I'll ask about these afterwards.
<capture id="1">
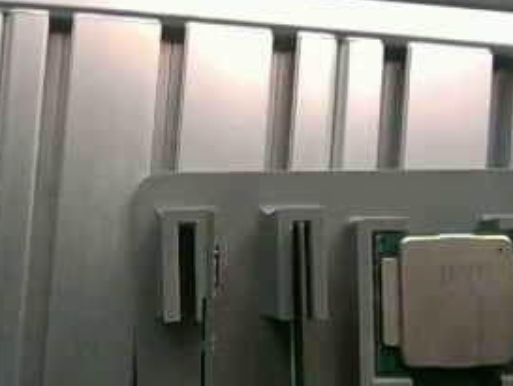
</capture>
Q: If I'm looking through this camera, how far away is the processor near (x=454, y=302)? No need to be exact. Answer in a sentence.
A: The processor near (x=454, y=302) lies at roughly 10 in from the camera.
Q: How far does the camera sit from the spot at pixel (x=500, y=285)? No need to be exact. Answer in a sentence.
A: In camera coordinates, the spot at pixel (x=500, y=285) has a depth of 10 in.
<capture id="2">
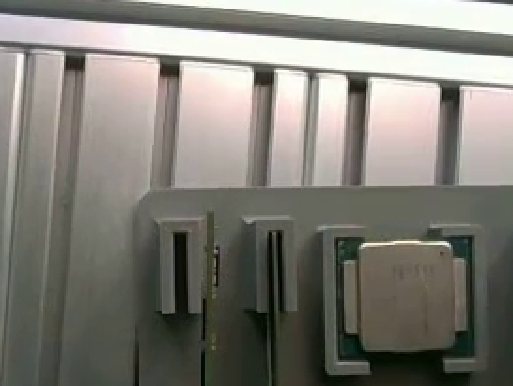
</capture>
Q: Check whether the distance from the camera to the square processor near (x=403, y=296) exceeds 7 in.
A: yep
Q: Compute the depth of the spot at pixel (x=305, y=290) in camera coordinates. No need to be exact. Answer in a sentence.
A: The spot at pixel (x=305, y=290) lies at roughly 12 in from the camera.
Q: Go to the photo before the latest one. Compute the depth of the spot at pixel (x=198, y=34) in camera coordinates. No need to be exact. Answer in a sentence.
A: In camera coordinates, the spot at pixel (x=198, y=34) has a depth of 11 in.
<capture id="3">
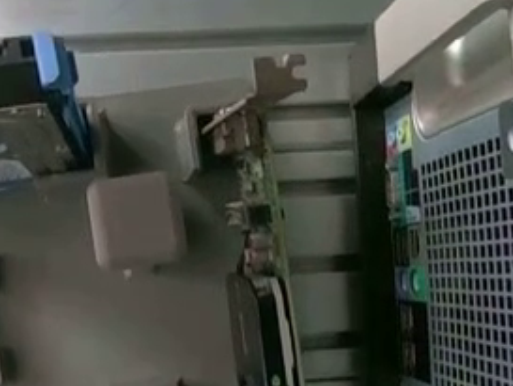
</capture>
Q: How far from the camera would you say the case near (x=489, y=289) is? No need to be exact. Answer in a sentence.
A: Measured from the camera, the case near (x=489, y=289) is 11 in away.
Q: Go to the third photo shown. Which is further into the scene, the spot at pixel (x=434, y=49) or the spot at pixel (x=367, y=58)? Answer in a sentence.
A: Between the spot at pixel (x=434, y=49) and the spot at pixel (x=367, y=58), the one lying at greater depth is the spot at pixel (x=367, y=58).
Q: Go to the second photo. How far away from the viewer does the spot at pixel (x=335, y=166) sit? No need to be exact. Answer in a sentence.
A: Looking through the camera, the spot at pixel (x=335, y=166) is about 13 in away.
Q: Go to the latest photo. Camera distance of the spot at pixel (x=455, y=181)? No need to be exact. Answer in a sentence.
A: From where the picture was taken, the spot at pixel (x=455, y=181) is about 12 in away.
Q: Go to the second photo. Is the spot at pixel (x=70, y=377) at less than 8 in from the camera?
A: nope
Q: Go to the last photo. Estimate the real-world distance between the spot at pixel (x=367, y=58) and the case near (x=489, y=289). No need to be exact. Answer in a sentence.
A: The actual distance between the spot at pixel (x=367, y=58) and the case near (x=489, y=289) is close to 5 in.
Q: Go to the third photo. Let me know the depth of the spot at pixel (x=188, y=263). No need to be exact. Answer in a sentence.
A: In camera coordinates, the spot at pixel (x=188, y=263) has a depth of 15 in.
